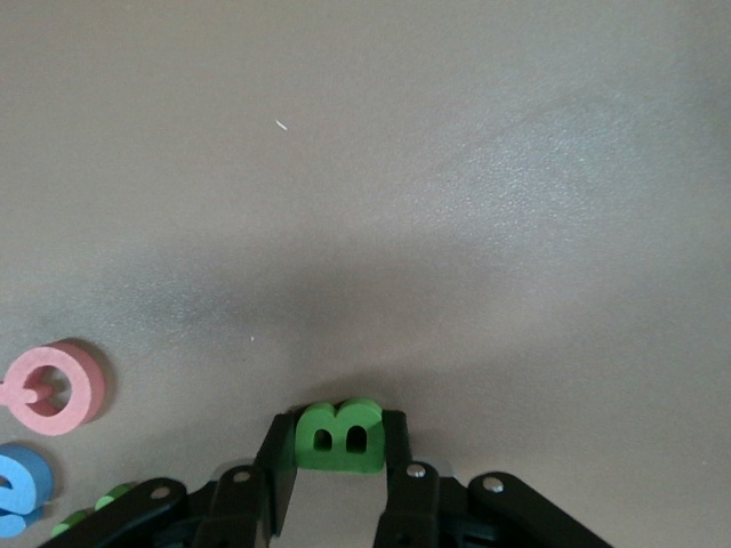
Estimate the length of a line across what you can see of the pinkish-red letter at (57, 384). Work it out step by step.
Actual size ≈ 3.4 cm
Edge pixels: (22, 424), (87, 352)
Size in pixels = √((87 - 22)² + (424 - 352)²) = 97 px
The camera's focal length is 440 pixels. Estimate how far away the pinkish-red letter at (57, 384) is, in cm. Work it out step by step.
Depth = focal length × actual size / size in pixels = 440 × 3.4 / 97 = 15.4 cm
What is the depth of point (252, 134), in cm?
15.4
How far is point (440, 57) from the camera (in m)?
0.15
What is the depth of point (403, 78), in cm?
14.9
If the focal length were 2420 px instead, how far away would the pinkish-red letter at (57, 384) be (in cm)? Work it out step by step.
Depth = focal length × actual size / size in pixels = 2420 × 3.4 / 97 = 84.8 cm
